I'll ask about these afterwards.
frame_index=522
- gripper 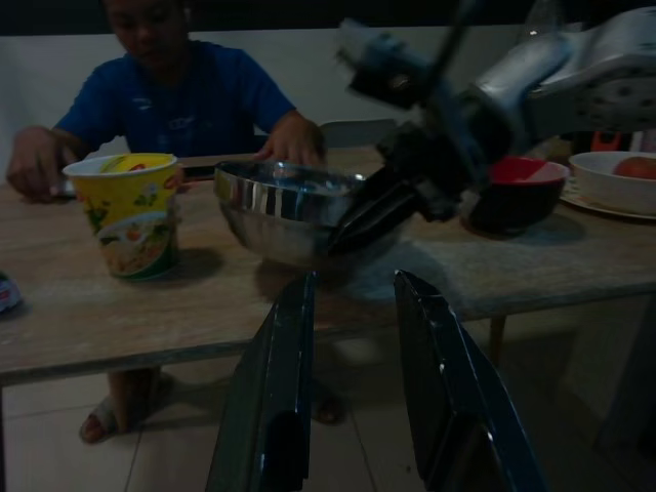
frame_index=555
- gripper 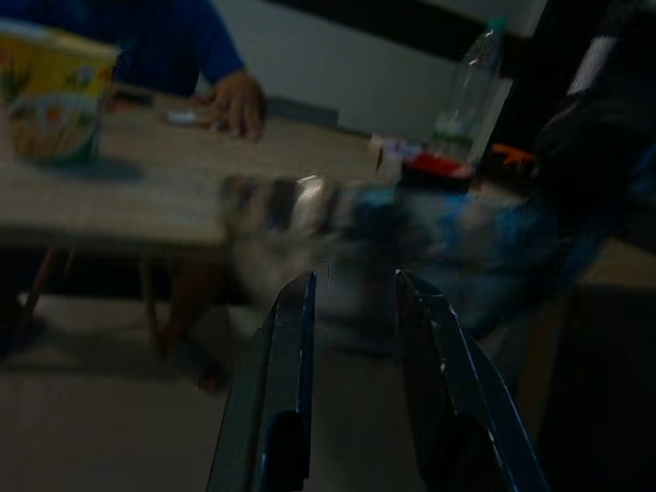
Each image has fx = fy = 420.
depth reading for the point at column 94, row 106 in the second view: 330 millimeters
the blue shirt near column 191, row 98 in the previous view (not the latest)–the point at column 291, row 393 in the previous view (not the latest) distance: 921 millimeters
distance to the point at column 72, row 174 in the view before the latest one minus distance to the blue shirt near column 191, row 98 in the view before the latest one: -563 millimeters
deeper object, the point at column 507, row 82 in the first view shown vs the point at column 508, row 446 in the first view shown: the point at column 507, row 82 in the first view shown
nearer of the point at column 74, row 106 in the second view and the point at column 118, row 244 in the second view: the point at column 118, row 244 in the second view
